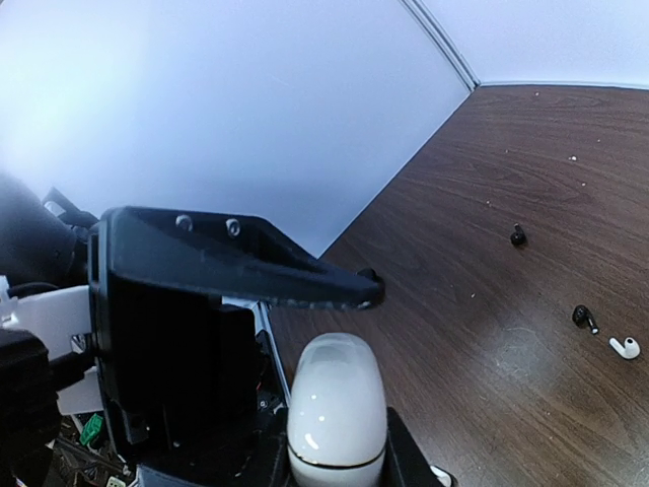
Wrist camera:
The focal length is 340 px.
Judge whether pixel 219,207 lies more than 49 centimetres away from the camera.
yes
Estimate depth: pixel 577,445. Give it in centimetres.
~19.3 centimetres
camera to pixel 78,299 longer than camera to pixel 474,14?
no
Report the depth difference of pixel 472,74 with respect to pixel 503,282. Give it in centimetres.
~35.3 centimetres
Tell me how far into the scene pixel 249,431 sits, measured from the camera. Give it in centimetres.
~12.8 centimetres
